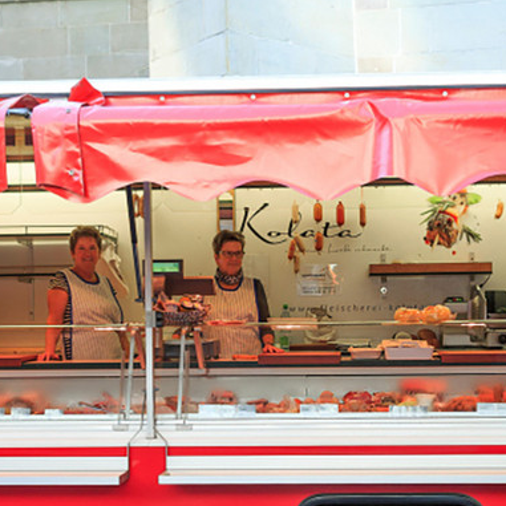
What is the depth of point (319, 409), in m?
4.70
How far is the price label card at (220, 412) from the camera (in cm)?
464.8
